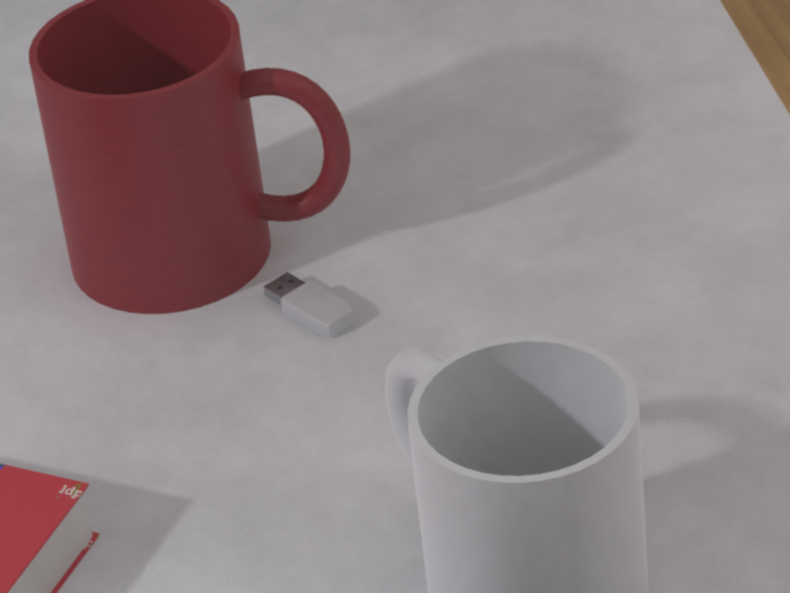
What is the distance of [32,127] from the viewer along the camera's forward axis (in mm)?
1131

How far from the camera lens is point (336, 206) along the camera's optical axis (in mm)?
1065

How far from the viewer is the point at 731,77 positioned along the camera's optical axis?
1112mm

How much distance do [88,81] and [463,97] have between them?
16.5cm

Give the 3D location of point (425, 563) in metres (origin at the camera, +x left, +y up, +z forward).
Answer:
(-0.010, -0.083, 0.863)

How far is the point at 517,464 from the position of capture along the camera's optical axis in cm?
88.9

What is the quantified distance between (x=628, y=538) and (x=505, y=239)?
0.726ft

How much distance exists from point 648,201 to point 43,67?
233mm

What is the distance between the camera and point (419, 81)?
3.713 ft

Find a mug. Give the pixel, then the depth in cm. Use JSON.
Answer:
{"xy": [167, 150], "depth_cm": 97.9}

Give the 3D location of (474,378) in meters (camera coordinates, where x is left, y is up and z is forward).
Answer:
(-0.025, -0.026, 0.864)

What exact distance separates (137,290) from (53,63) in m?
0.09

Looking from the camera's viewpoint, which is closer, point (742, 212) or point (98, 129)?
point (98, 129)

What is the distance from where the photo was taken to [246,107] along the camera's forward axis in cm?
100.3

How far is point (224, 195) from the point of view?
100.3cm

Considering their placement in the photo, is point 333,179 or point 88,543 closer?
point 88,543

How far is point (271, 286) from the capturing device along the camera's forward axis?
1.02 meters

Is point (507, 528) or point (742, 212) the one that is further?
point (742, 212)
